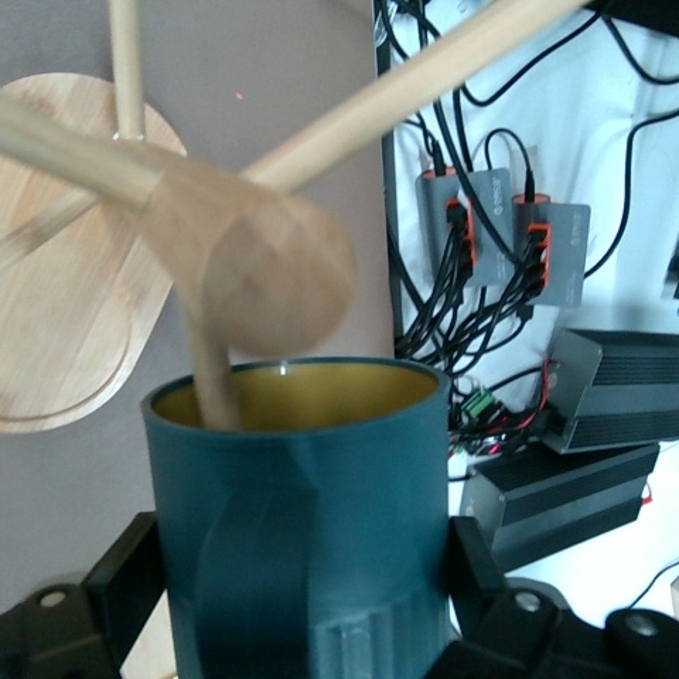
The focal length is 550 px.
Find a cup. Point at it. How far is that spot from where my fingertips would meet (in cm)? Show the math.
Where the fingertips would meet: pixel (306, 552), depth ≈ 16.4 cm
Cup: pixel (303, 519), depth ≈ 10.4 cm
Ahead = object depth − fingertip depth = 10.4 − 16.4 = -6.0 cm
Right of the fingertips ≈ 0.3 cm
Down from the fingertips ≈ -2.9 cm
Straight-line distance = √(ahead² + right² + down²) = √((-6.0)² + 0.3² + (-2.9)²) = 6.7 cm
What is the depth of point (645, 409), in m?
0.594
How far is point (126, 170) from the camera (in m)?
0.102
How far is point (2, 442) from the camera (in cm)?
35.1
